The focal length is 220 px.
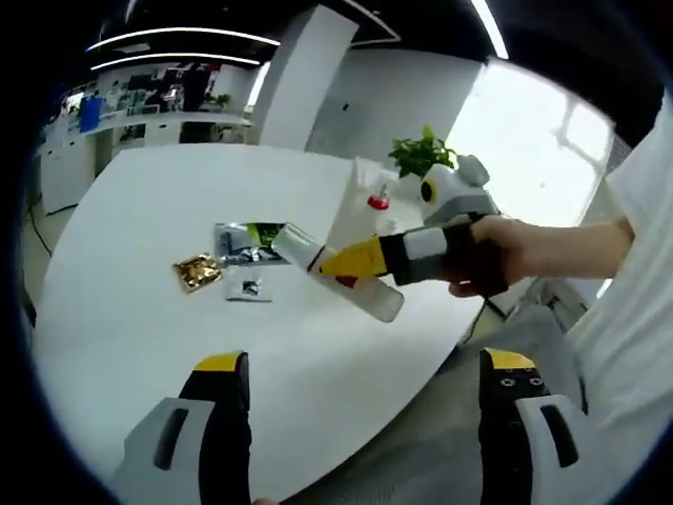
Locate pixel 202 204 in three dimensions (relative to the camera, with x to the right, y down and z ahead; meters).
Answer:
(-0.328, -0.115, 0.374)

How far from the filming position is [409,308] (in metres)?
0.37

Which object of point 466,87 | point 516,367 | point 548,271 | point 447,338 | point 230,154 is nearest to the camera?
point 516,367

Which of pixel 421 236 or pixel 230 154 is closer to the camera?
pixel 421 236

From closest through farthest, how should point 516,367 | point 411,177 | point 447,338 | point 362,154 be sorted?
point 516,367, point 447,338, point 411,177, point 362,154

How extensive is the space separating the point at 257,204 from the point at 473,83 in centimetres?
267.2

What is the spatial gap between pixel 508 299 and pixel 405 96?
2641mm

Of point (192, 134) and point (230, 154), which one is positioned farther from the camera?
point (192, 134)

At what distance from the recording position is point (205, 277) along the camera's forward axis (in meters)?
0.25

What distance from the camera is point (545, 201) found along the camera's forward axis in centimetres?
156.3

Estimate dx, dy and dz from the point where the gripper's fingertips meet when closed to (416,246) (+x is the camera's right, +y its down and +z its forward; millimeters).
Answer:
(47, -60, 40)

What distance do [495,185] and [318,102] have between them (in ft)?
7.80

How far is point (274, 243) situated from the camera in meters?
0.18

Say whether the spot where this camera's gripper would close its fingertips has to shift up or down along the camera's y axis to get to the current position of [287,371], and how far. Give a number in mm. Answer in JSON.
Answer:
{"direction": "down", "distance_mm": 67}

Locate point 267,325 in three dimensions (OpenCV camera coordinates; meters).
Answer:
(-0.108, 0.078, 0.240)

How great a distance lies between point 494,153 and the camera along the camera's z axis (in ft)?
5.88

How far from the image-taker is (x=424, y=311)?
0.37 meters

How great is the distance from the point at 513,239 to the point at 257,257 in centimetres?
33.9

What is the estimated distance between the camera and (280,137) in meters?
2.40

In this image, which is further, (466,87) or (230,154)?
(466,87)

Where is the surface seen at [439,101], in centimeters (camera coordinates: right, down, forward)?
(92.7, -182.0, 197.4)

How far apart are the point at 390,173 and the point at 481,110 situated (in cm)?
144.4

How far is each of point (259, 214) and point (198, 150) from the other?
58.1cm

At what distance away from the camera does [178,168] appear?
46.0 centimetres

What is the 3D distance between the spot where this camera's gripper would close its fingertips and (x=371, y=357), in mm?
155

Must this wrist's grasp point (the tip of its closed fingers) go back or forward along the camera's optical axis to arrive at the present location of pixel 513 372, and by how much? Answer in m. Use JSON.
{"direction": "back", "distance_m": 0.053}

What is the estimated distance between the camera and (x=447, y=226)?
17.2 centimetres
